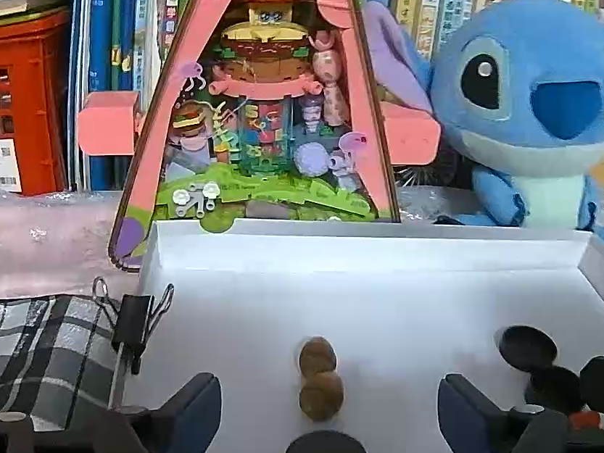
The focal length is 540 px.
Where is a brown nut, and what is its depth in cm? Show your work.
Pixel: (322, 393)
Edges: (321, 372), (321, 421)
Span in pixels = 421 − 372 = 49 px
Real span ≈ 2.2 cm
Distance from the camera = focal length × real span / span in pixels = 540 × 2.2 / 49 = 24.2 cm
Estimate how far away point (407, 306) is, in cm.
30.7
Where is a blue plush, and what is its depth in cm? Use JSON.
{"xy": [531, 88], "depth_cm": 29.8}
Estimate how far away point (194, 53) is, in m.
0.258
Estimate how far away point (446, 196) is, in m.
0.424
